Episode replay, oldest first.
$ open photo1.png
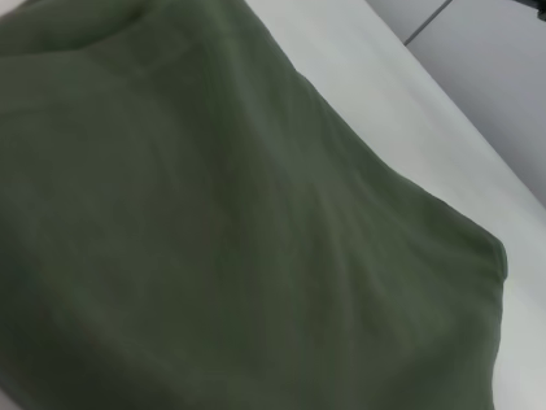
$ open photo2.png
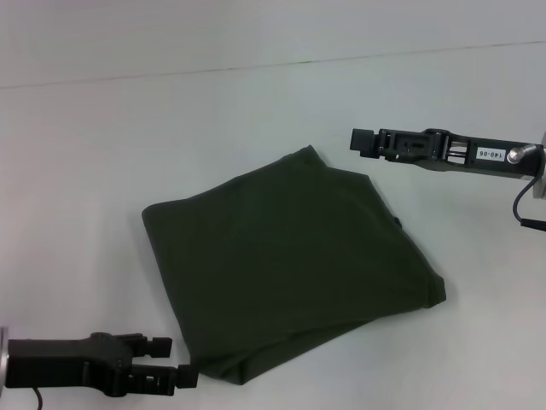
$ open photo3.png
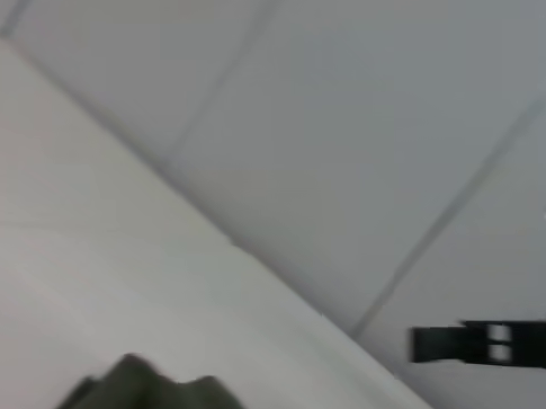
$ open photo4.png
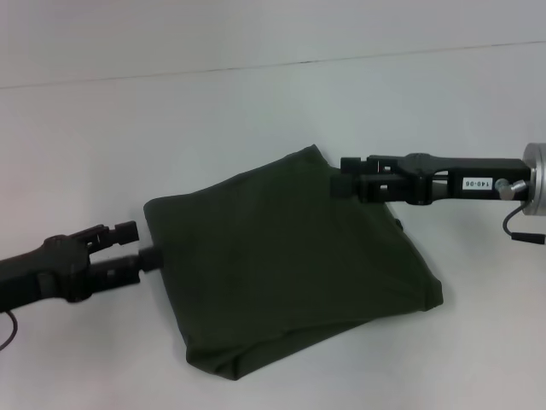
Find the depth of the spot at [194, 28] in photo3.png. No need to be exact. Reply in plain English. Its depth is about 105 centimetres.
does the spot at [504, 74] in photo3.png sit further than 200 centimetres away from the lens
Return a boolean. false
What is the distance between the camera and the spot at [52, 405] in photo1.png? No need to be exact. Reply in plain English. It's 19 centimetres away.
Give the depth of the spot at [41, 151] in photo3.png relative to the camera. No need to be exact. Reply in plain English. 78 centimetres from the camera.
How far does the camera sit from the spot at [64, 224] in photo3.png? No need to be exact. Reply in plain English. The depth is 63 centimetres.
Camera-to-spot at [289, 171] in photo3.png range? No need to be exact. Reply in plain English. Estimated at 98 centimetres.
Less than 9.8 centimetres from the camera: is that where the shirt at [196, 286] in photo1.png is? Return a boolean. false
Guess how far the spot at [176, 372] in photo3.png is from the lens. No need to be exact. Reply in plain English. That's 51 centimetres.
